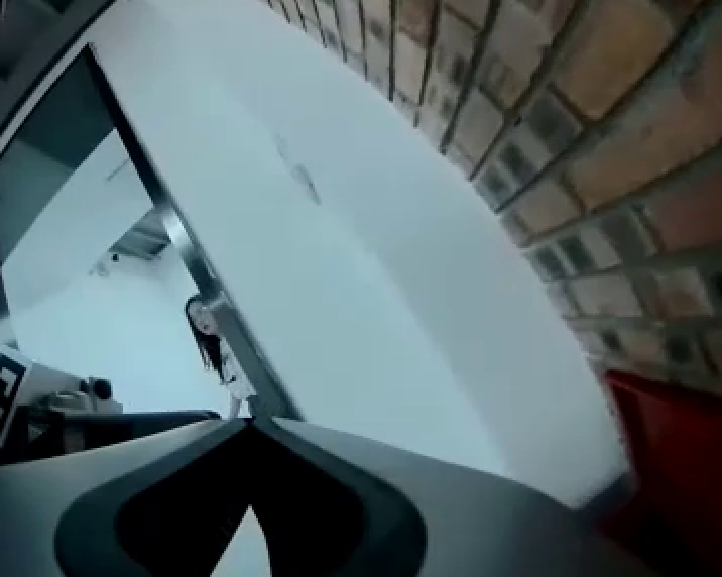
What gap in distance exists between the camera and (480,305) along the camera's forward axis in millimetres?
487

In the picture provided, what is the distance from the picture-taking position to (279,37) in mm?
512

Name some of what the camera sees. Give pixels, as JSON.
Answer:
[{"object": "brick wall", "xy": [660, 3]}]

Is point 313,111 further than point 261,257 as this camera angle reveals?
No

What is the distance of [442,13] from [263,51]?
0.461 m

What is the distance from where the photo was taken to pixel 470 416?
1.979 ft

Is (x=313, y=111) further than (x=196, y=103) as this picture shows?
No

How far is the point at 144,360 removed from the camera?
261.4cm

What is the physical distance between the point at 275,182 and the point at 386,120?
0.301 metres

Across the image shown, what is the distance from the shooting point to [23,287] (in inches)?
58.11

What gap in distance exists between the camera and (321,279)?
0.648 metres

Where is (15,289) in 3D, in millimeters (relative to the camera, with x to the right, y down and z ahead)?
(-2674, 65, 1413)

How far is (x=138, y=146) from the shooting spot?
2.247 ft

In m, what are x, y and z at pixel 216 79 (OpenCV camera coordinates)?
(-0.325, -0.527, 0.602)

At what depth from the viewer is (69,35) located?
2.376ft

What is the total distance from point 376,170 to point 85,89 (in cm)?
153.2

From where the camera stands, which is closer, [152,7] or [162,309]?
[152,7]
